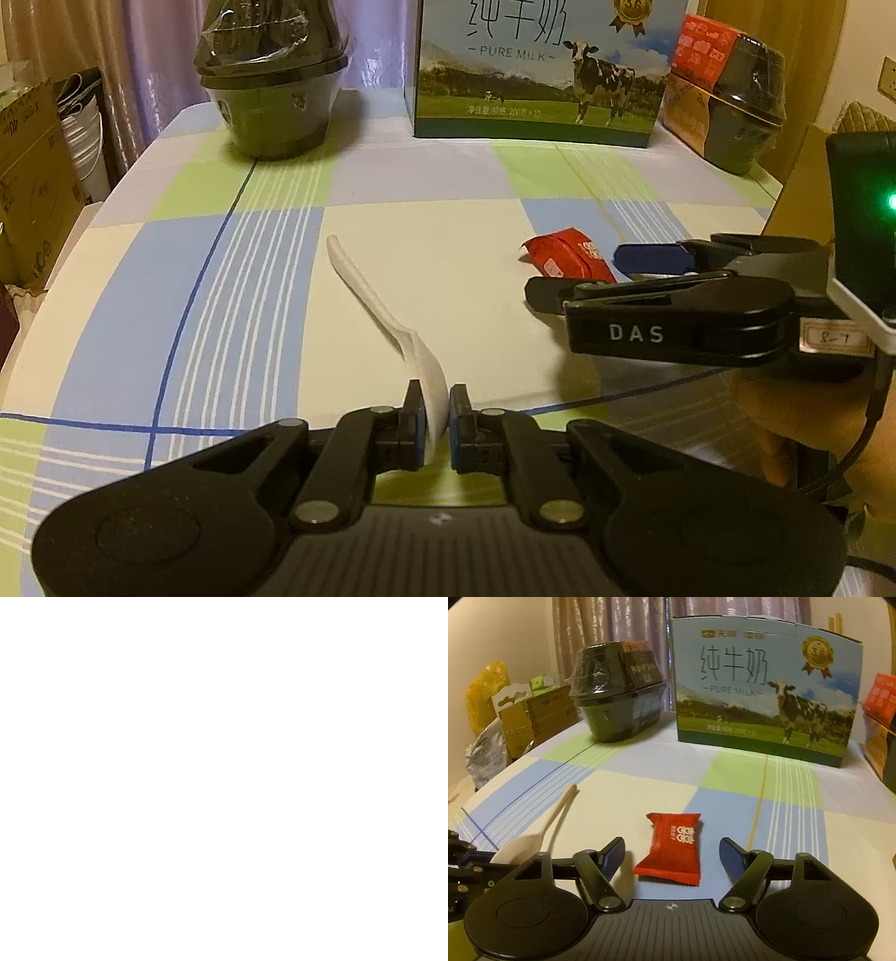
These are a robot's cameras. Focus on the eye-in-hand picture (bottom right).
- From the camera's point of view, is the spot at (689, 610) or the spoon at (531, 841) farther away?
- The spot at (689, 610)
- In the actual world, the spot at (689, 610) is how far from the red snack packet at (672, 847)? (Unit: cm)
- 129.4 cm
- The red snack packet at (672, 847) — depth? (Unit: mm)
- 146 mm
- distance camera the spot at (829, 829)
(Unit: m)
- 0.162 m
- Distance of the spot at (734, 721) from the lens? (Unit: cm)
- 28.7 cm
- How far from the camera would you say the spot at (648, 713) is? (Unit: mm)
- 381 mm
